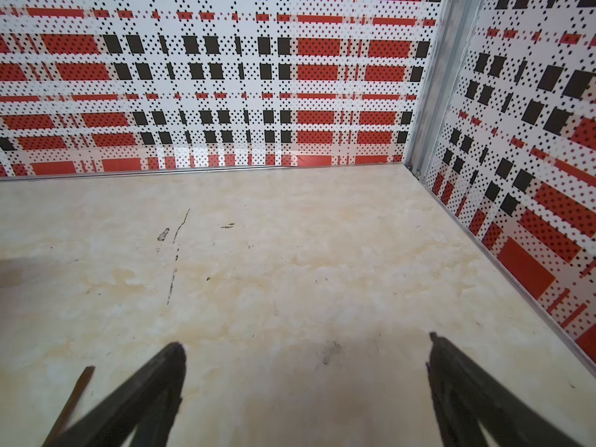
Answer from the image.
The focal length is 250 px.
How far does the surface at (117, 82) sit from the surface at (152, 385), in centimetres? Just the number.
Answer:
45.9
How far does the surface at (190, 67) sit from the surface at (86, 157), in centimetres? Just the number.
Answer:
24.3
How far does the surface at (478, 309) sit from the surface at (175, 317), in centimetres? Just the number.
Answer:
28.6
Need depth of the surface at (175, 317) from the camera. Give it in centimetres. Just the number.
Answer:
23.7
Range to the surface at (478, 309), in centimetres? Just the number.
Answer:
23.7
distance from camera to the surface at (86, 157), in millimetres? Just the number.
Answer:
442
